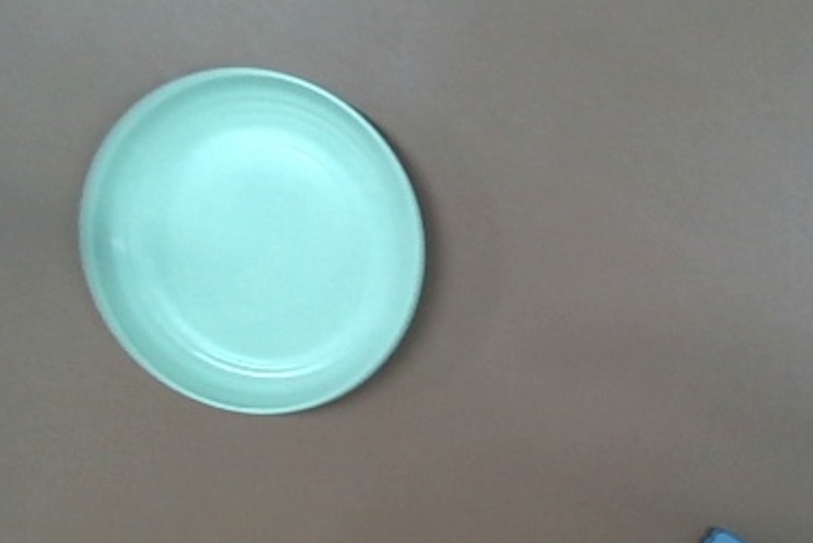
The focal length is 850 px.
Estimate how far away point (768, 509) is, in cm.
54.2
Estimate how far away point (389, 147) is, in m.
0.473
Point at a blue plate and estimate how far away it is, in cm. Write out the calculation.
Position in the image: (253, 236)
Opposite edges: (81, 242), (423, 242)
Size in the image = 423 - 81 = 342 px
True size ≈ 20.1 cm
Depth = focal length · true size / size in the image = 850 · 20.1 / 342 = 50.0 cm
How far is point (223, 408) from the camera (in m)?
0.512
